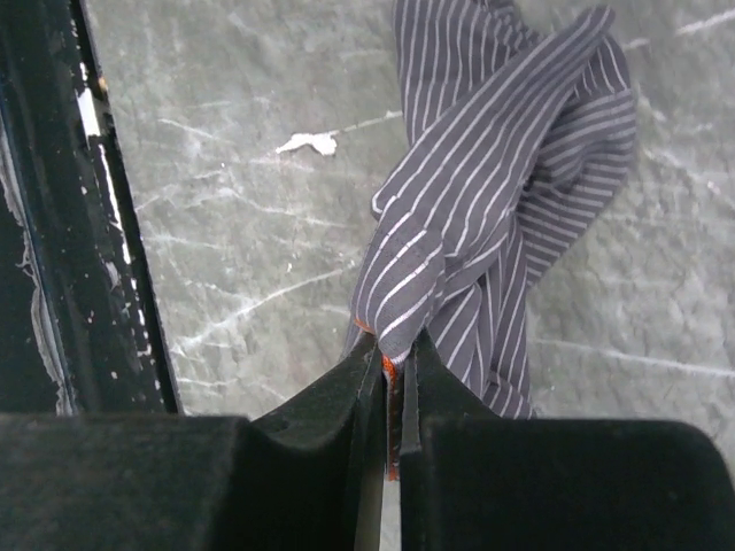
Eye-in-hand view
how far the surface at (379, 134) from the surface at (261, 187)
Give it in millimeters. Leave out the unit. 78
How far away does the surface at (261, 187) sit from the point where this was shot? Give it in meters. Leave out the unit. 0.306
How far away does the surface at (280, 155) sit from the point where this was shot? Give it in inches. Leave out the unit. 11.9
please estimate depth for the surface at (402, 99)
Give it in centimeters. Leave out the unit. 26.6
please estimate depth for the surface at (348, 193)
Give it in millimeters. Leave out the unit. 293
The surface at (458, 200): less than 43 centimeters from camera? Yes.
